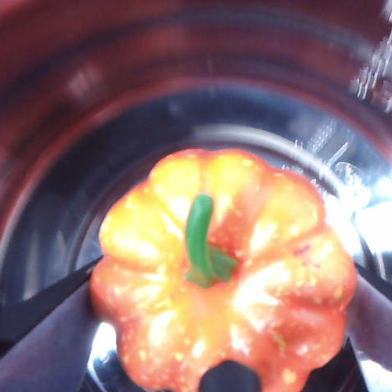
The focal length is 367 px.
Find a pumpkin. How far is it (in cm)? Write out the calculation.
Position in the image: (221, 306)
Endpoints: (94, 270), (355, 270)
Size in pixels = 355 - 94 = 261 px
Physical size: about 7.4 cm
Distance from the camera = focal length * physical size / size in pixels = 367 * 7.4 / 261 = 10.4 cm
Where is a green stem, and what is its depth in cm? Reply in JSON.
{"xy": [202, 246], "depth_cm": 8.8}
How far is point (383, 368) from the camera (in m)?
0.108
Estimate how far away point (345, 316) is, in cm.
10.1
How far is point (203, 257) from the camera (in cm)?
8.9
